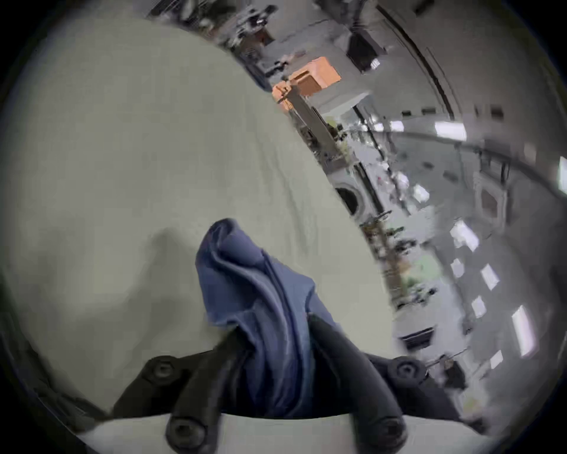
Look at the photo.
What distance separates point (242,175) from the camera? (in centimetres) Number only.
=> 24.8
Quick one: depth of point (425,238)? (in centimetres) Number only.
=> 529.6
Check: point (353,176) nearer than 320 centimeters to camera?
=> Yes
